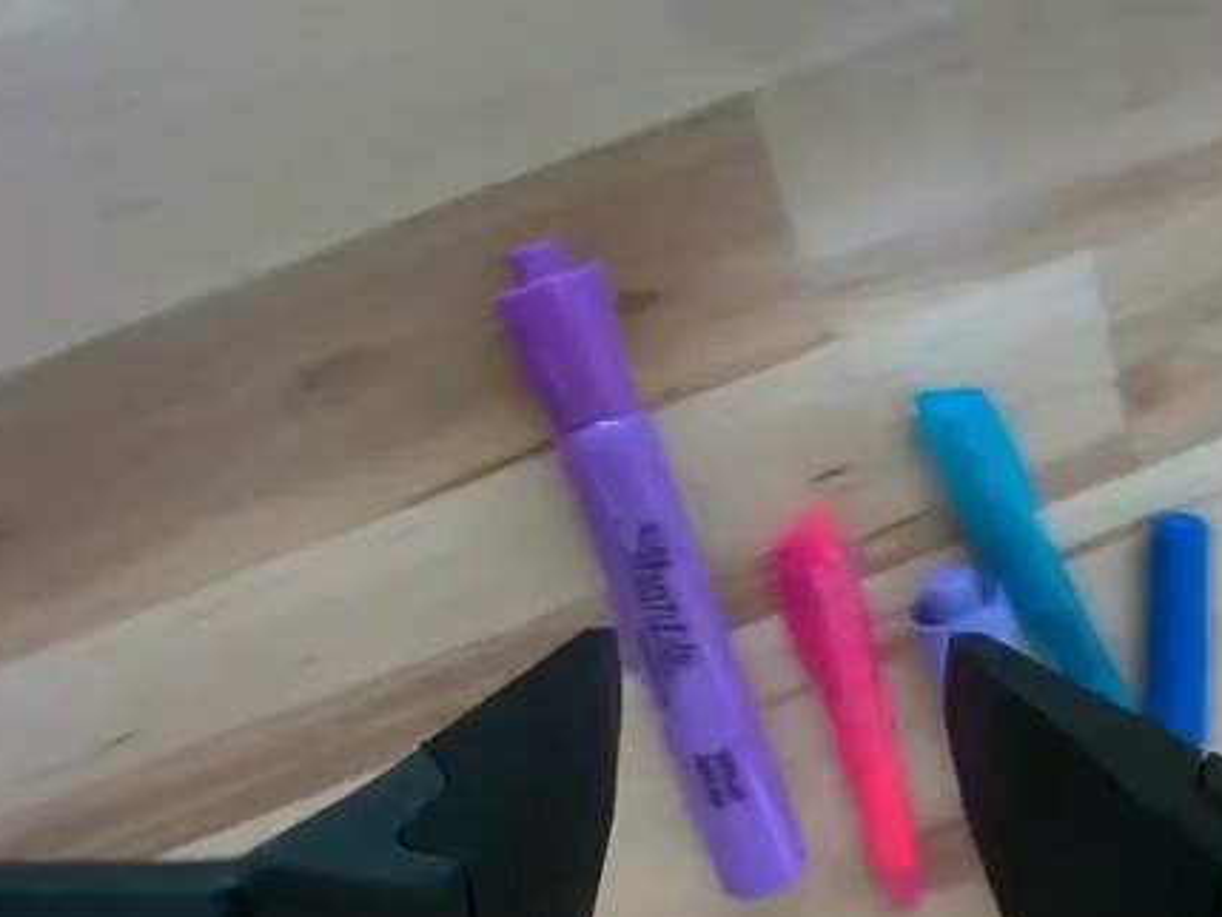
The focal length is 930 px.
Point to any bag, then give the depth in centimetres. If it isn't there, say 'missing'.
missing

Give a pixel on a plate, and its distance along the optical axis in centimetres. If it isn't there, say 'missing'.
missing

